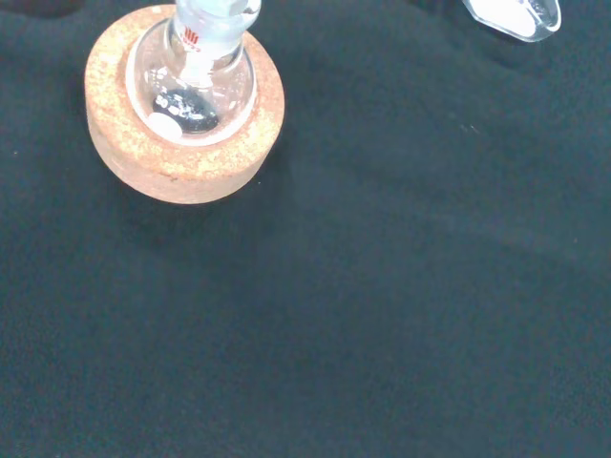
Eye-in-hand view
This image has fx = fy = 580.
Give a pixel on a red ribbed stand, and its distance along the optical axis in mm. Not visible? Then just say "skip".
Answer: skip
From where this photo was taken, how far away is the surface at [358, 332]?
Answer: 260 millimeters
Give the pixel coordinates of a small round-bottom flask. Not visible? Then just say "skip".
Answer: [193, 80]
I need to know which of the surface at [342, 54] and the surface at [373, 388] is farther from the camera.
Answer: the surface at [342, 54]
